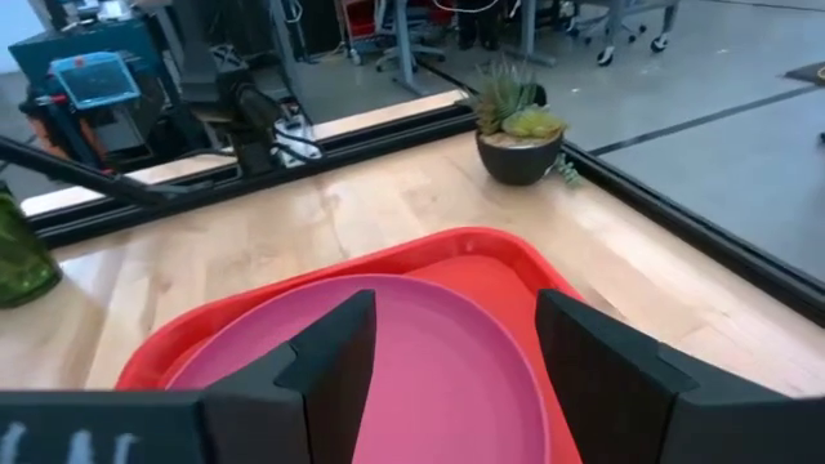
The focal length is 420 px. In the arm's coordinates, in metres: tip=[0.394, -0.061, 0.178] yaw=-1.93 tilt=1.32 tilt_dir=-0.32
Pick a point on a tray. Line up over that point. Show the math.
Tray: pixel (477, 259)
Going straight down, the gripper lands: below the image
Gap right in the image ≈ 0.025 m
Gap up in the image ≈ 0.236 m
Image right, in the arm's axes = (cos(yaw), sin(yaw)) = (cos(-1.93), sin(-1.93)) = (-0.352, -0.936)
Image up, in the arm's axes = (-sin(yaw), cos(yaw)) = (0.936, -0.352)
Move = gap right * image right + gap up * image up = 0.025 * (-0.352, -0.936) + 0.236 * (0.936, -0.352) = (0.212, -0.106) m
Target = tip + move = (0.394, -0.061) + (0.212, -0.106) = (0.606, -0.167) m
Distance to move = sqrt(0.212^2 + (-0.106)^2) = 0.237 m
Lined up before moving (within 0.02 m)? 0.237 >= 0.02, so no
